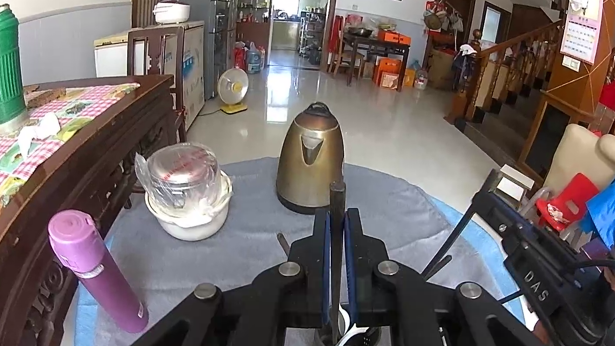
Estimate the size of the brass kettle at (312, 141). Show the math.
Actual span: about 24.6 cm
Endpoints: (304, 213), (318, 102)
Span in the image = sqrt((318 - 304)^2 + (213 - 102)^2) = 112 px
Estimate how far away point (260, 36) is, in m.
4.045
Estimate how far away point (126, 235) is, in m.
0.420
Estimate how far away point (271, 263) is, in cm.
45.8
